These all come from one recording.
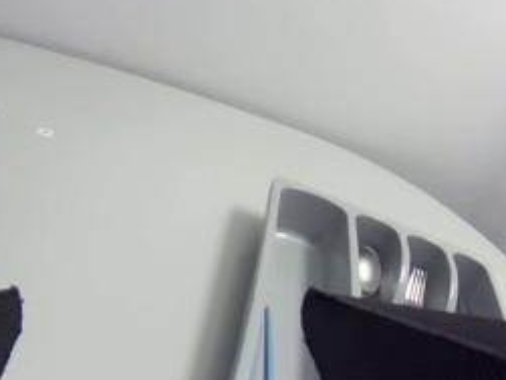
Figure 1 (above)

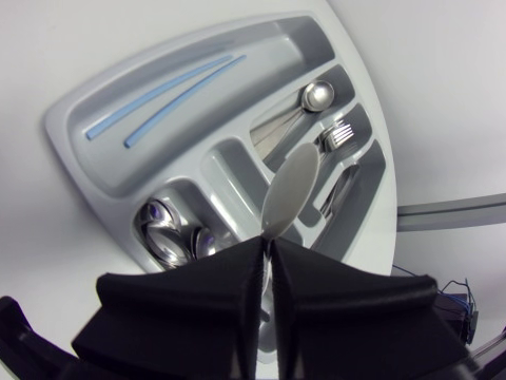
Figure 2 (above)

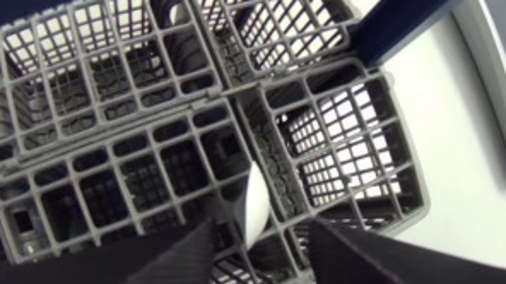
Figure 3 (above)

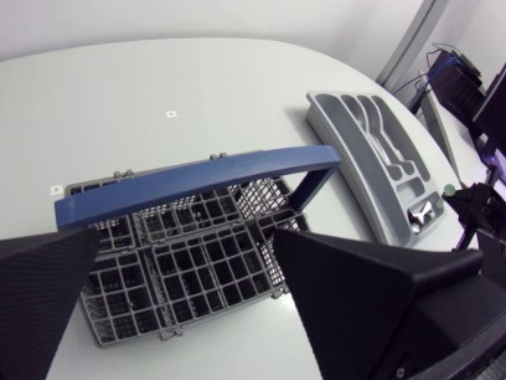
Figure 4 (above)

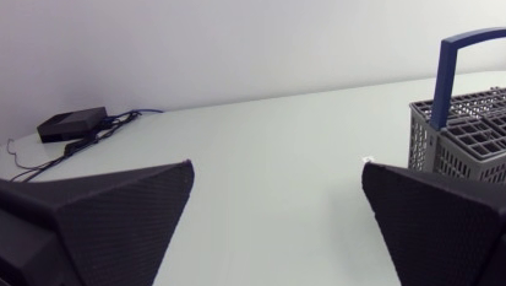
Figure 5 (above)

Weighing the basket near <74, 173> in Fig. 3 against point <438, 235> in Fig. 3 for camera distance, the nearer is the basket near <74, 173> in Fig. 3.
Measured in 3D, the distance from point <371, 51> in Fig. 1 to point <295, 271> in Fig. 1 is 42.6 cm.
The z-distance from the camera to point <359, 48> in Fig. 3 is 14.8 cm.
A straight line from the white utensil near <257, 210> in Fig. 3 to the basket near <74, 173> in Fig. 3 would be 6.1 cm long.
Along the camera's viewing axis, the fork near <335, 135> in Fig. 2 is 33.6 cm out.
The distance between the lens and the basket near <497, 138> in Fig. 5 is 19.0 cm.
